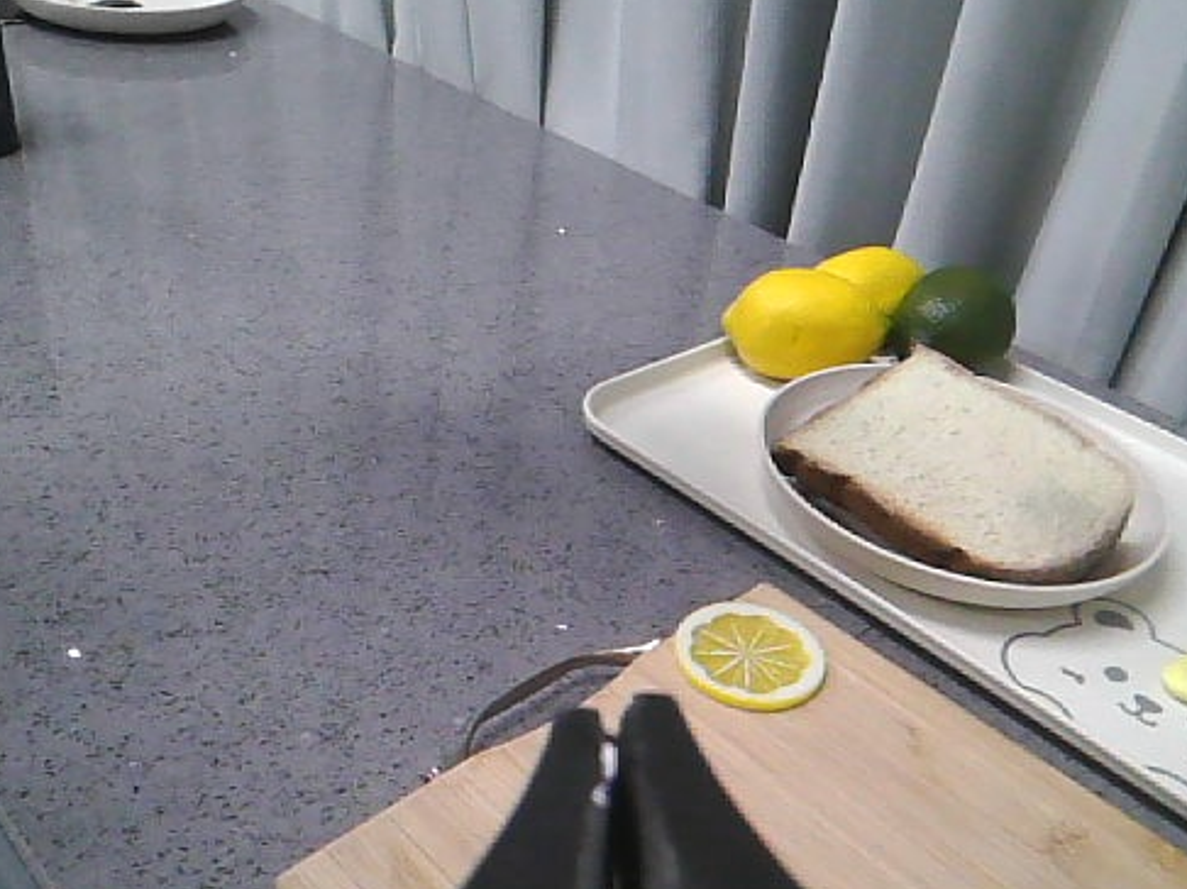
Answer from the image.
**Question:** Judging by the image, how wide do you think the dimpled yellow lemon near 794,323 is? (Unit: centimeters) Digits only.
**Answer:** 8.0

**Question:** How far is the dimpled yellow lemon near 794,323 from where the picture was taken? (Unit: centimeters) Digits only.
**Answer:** 65.8

